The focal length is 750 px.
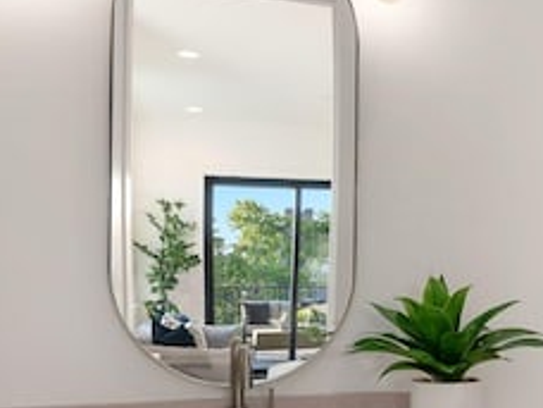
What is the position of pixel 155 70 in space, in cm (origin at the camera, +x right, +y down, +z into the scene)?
(-23, -28, 181)

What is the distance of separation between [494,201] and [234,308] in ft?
2.27

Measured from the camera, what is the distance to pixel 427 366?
1.62 m

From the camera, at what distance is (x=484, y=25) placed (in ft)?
6.24

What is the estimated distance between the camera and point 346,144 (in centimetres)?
183

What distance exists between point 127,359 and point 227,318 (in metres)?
0.23

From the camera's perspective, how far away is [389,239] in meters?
1.82

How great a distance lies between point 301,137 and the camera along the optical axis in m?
1.83

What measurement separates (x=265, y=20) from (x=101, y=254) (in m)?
0.65

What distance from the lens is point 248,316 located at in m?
1.78

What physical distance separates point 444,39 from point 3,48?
3.18ft

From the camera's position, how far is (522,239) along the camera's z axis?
184cm

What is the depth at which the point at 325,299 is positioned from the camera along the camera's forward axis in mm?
1781

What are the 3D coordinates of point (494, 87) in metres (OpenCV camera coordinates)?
(0.56, -0.30, 1.88)

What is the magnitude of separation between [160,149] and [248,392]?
0.57 meters

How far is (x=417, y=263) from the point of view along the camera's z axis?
182 centimetres

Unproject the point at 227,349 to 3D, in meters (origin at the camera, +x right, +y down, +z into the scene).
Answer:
(-0.09, 0.33, 1.75)

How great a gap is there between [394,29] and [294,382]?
0.88 m
